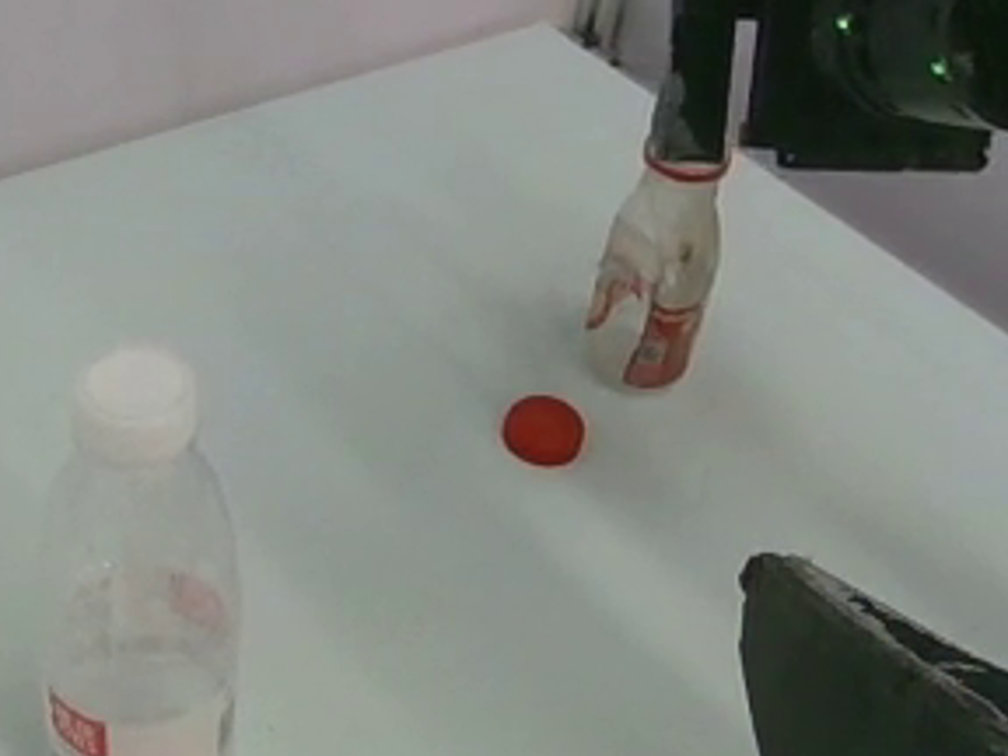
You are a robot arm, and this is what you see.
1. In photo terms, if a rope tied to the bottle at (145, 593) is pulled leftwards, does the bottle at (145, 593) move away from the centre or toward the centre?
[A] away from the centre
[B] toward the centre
[A]
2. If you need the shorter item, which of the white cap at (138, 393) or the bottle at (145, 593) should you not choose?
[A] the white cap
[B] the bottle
[B]
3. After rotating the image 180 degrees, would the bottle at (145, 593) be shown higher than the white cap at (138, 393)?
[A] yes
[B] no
[A]
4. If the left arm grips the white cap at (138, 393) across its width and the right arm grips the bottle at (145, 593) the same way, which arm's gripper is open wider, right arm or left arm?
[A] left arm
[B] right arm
[B]
